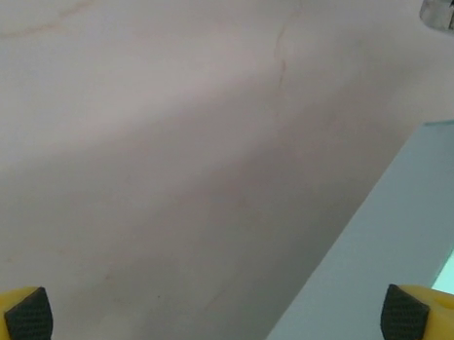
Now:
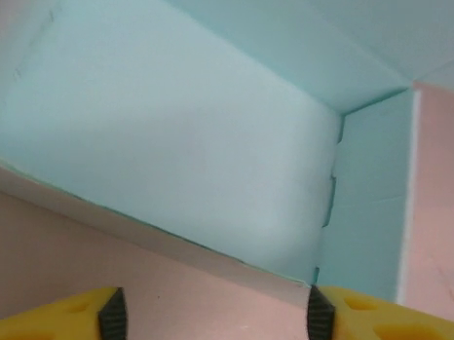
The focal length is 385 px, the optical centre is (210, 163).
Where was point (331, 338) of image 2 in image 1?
on the gripper
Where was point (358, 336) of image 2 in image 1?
on the gripper
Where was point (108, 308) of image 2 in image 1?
on the gripper
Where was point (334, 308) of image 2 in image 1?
on the gripper
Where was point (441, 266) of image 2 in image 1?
out of view
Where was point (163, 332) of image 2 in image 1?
out of view
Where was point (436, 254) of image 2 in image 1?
out of view
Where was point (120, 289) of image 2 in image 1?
on the gripper
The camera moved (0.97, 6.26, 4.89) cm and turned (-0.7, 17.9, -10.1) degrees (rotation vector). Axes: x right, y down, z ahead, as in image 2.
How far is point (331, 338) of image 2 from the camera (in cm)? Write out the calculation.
Match in image 1: it moves with the camera, so can't triangulate
Depth by eye ≈ 7.7 cm
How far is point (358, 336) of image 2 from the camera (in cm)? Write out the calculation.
Match in image 1: it moves with the camera, so can't triangulate
Depth by eye ≈ 6.6 cm
